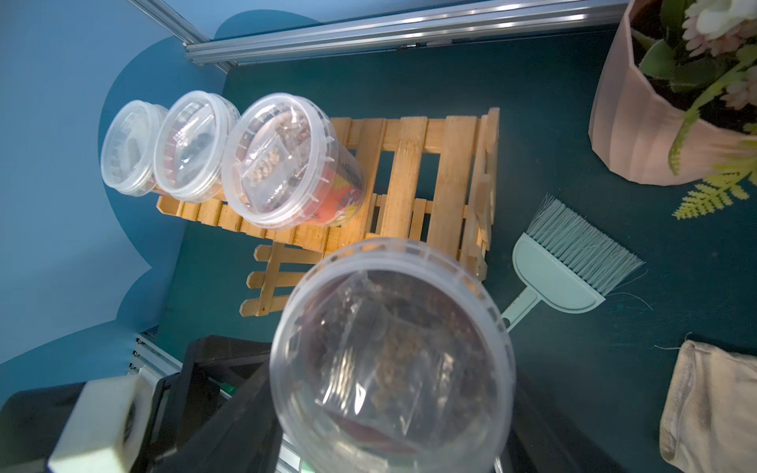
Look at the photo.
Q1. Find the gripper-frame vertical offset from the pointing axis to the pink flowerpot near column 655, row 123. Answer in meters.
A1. up: 0.056 meters

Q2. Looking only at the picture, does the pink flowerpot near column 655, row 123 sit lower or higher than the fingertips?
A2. higher

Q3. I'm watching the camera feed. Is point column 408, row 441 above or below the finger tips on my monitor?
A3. below

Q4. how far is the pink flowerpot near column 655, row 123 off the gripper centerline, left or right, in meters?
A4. right: 0.241 meters

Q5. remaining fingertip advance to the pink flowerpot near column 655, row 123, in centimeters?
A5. roughly 18.3 centimeters

